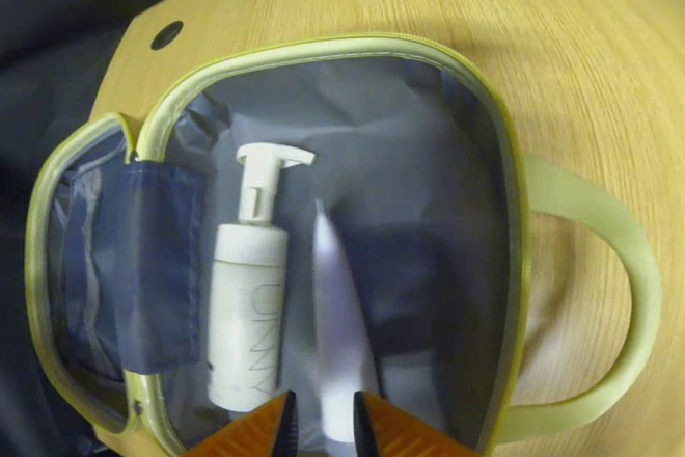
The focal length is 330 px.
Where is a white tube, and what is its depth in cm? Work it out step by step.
Position in the image: (336, 327)
Edge pixels: (316, 336), (367, 334)
Apparent size = √((367 − 316)² + (336 − 334)²) = 51 px
Real size ≈ 2.7 cm
Distance = focal length × real size / apparent size = 330 × 2.7 / 51 = 17.5 cm
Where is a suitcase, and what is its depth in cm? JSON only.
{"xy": [376, 53], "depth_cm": 14.4}
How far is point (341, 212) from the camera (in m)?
0.195
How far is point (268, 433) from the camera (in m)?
0.105
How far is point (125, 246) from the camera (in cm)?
18.8
